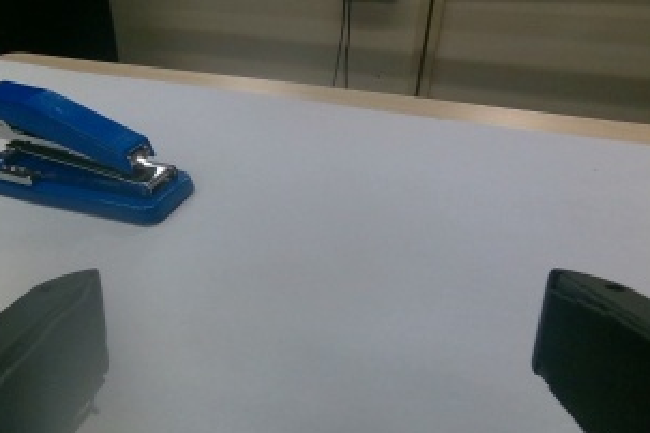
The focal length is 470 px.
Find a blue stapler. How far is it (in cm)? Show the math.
Location: (76, 163)
Edge pixels: (69, 208), (91, 109)
Apparent span = √((91 − 69)² + (208 − 109)²) = 101 px
Actual span ≈ 5.9 cm
Depth = focal length × actual span / apparent span = 470 × 5.9 / 101 = 27.5 cm
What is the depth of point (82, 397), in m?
0.081
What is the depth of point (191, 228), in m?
0.259
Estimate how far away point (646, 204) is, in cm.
26.3
